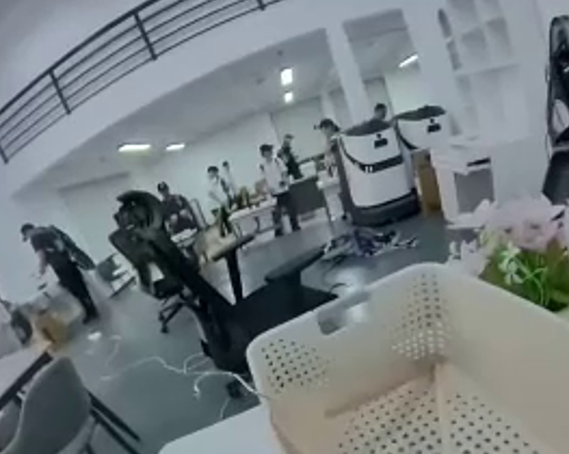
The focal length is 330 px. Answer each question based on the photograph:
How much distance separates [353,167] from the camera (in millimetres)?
3568

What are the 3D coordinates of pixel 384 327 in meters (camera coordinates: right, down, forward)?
(0.126, 0.119, 0.387)

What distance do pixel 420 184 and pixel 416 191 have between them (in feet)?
0.600

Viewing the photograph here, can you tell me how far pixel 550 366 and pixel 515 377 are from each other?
2.04 inches

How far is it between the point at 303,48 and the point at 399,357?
4572 millimetres

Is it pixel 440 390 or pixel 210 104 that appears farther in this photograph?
pixel 210 104

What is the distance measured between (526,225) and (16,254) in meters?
5.725

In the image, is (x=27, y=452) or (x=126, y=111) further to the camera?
(x=126, y=111)

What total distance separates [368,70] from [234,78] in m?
1.698

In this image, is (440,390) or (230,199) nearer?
(440,390)

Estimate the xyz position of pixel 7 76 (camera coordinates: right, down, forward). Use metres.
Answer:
(-3.880, -2.539, 3.939)

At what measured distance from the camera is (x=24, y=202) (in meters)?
4.446

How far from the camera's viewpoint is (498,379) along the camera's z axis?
0.298 meters

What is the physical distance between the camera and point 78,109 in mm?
4160

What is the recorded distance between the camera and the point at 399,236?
10.150 feet

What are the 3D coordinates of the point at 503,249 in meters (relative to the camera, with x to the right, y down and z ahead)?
(0.248, 0.012, 0.347)

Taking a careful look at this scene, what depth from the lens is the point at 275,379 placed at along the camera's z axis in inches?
13.69

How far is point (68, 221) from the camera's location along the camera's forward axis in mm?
4699

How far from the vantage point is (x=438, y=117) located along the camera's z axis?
3.484 m

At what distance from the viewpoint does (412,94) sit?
4.247 m

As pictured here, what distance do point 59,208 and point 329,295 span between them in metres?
5.152

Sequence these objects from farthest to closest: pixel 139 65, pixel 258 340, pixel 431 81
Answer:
pixel 139 65 > pixel 431 81 > pixel 258 340

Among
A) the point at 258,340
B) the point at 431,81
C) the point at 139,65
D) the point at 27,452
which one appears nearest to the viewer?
the point at 258,340
